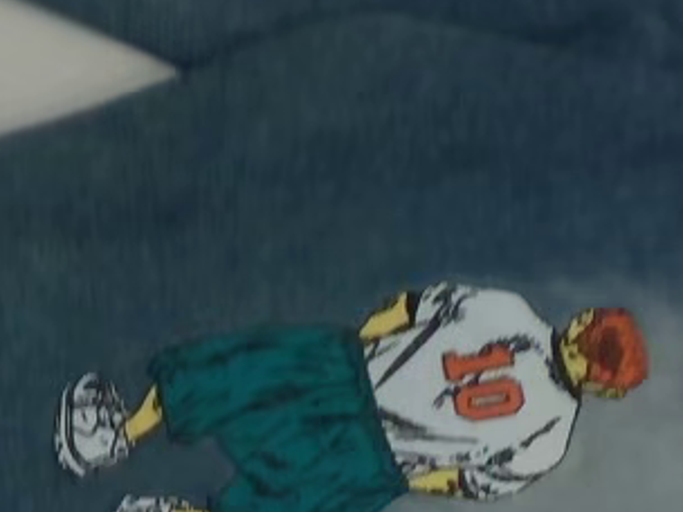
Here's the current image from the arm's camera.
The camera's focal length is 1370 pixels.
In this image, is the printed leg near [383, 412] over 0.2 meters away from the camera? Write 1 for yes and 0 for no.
1
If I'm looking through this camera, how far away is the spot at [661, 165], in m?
0.356 meters
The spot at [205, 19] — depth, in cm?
33.9 centimeters
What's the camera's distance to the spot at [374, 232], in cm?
33.2 centimeters
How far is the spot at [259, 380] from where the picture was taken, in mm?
315 millimeters
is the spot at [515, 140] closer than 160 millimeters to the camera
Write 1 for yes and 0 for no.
0
